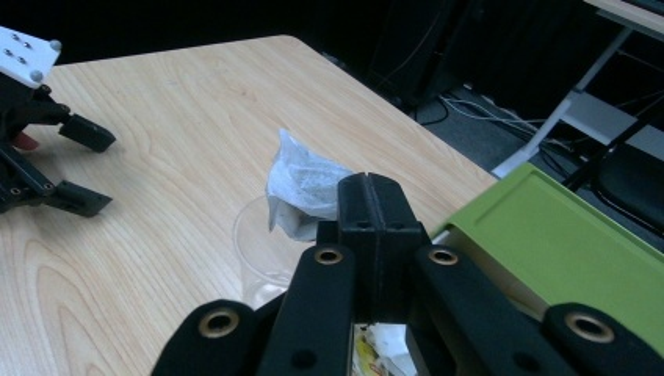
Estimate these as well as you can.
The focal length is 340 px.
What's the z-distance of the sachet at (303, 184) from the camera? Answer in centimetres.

The camera is 15.0 centimetres from the sachet at (303, 184).

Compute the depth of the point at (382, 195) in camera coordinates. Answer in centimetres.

The depth is 10.5 centimetres.

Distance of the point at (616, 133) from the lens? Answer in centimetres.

Roughly 141.6 centimetres.

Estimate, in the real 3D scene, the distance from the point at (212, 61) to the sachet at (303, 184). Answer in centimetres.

I get 45.0 centimetres.

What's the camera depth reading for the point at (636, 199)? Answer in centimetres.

Looks like 85.8 centimetres.

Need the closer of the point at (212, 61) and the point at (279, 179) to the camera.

Looks like the point at (279, 179).

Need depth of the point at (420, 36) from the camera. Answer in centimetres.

Maybe 146.3 centimetres.

